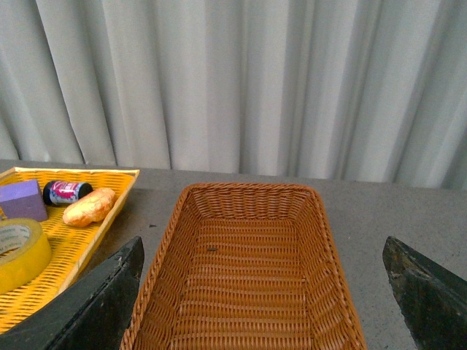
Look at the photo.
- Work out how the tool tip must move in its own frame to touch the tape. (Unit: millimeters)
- Left by 313 mm, down by 226 mm, forward by 221 mm
